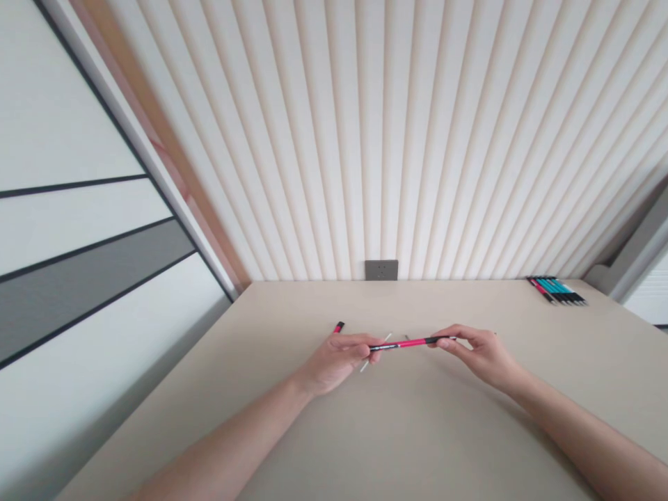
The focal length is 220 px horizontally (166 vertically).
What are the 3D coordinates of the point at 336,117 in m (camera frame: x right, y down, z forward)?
(0.014, -0.738, 0.919)

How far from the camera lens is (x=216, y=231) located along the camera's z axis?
22.29 inches

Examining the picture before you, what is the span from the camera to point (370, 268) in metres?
0.575

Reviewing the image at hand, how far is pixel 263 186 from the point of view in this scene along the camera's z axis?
3.921ft

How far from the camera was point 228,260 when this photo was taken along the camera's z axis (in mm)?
621

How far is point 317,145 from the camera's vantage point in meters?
1.001

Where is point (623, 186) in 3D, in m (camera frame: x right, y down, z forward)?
(0.617, -0.185, 0.345)

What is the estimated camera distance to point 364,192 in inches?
17.53

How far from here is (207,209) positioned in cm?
53.2

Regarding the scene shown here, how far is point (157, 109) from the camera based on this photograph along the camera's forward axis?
0.409m

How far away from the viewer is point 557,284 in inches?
19.17

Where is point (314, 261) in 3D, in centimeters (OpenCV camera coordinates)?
(-10.9, 8.9, 144.1)
